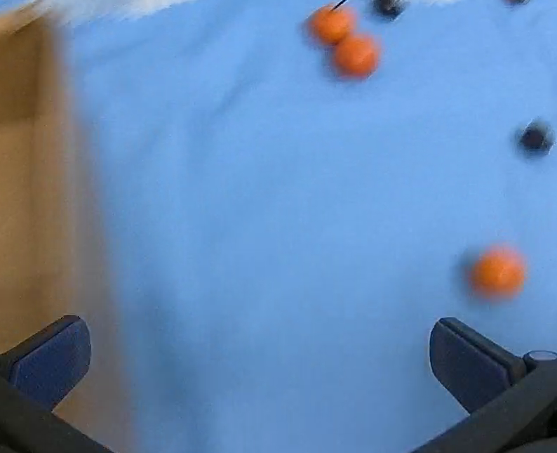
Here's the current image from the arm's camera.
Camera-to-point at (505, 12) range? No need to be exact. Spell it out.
Forty-eight centimetres

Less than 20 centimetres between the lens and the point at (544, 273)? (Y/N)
N

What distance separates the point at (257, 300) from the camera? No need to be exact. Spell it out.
Thirty-four centimetres

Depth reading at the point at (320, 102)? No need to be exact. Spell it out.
Forty-one centimetres

